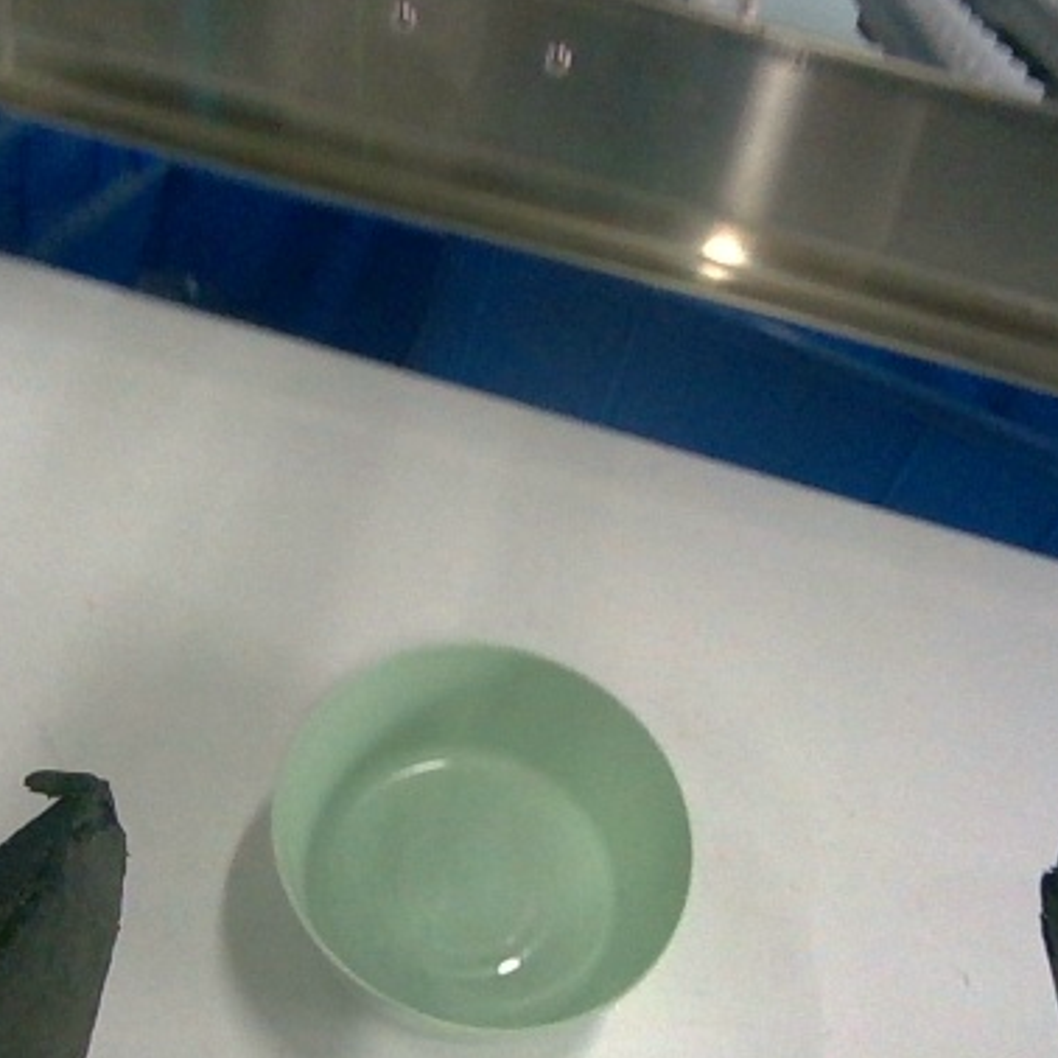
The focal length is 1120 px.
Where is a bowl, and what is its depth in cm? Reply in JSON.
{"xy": [485, 838], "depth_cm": 35.6}
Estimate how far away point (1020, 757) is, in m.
0.425
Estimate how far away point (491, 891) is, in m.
0.345
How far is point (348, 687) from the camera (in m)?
0.330
